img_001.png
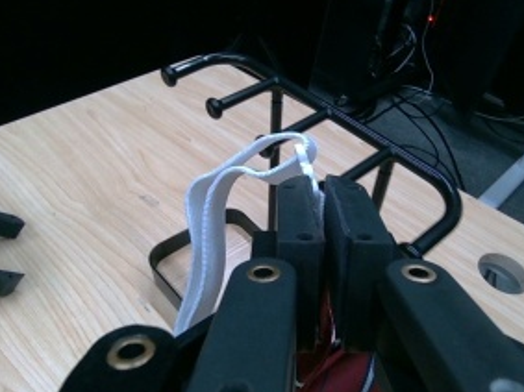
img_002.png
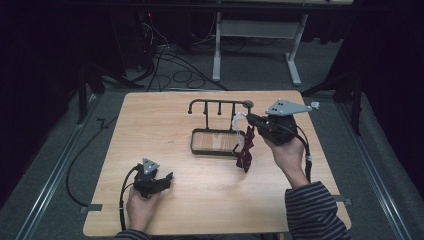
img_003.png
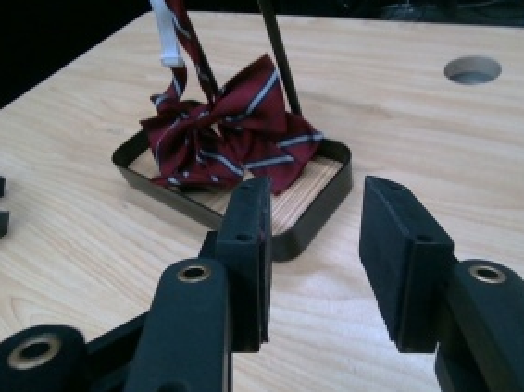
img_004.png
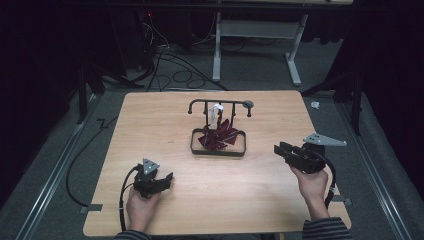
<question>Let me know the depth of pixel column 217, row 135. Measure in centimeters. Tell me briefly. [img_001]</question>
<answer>Estimated at 52.4 cm.</answer>
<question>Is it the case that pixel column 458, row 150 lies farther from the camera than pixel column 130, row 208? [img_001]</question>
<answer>yes</answer>
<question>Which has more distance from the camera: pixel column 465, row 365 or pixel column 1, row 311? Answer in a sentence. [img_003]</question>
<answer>Pixel column 1, row 311 is further.</answer>
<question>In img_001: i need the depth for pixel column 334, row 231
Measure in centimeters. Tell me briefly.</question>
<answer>About 8.8 cm from the camera.</answer>
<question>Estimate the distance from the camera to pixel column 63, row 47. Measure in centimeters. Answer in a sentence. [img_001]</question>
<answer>The camera is 111.3 cm from pixel column 63, row 47.</answer>
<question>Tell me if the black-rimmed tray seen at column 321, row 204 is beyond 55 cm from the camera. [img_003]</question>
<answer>no</answer>
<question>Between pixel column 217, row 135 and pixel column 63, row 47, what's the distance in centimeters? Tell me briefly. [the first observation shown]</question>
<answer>Around 82.5 cm.</answer>
